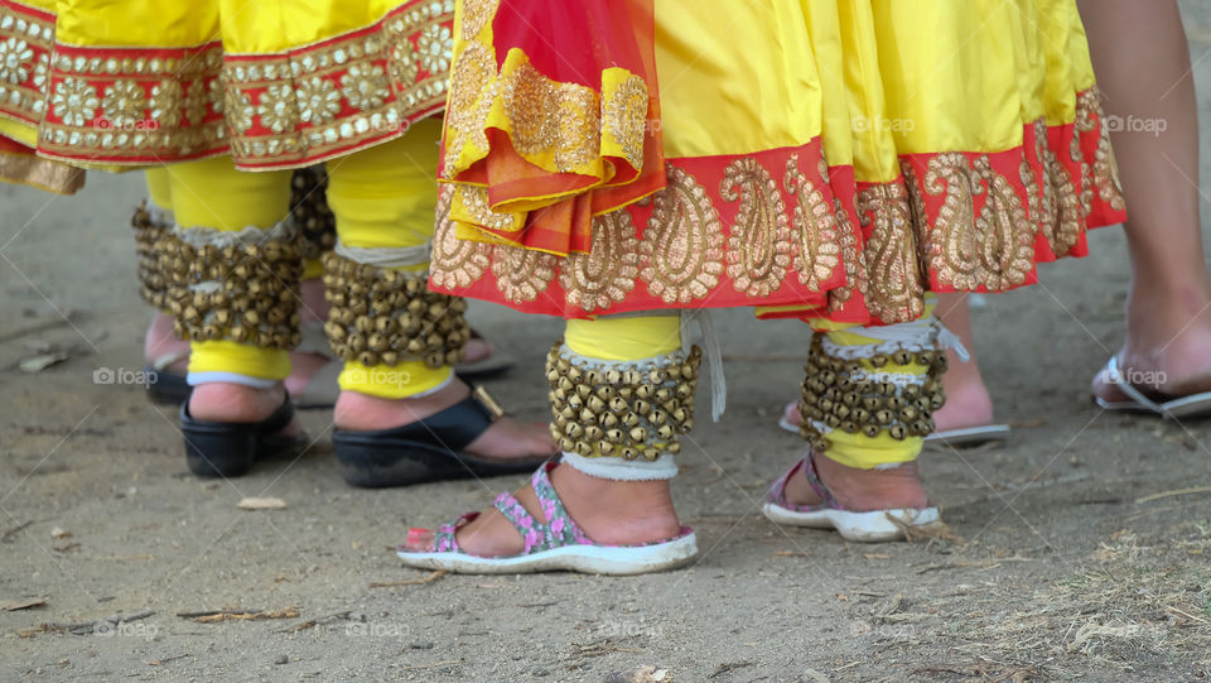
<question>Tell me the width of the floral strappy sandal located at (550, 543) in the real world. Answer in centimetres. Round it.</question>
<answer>9 centimetres.</answer>
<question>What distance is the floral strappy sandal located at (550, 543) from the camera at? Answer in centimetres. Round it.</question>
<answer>142 centimetres.</answer>
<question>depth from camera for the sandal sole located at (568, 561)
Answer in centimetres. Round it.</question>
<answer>142 centimetres.</answer>
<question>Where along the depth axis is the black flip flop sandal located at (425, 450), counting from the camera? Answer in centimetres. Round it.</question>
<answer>166 centimetres.</answer>
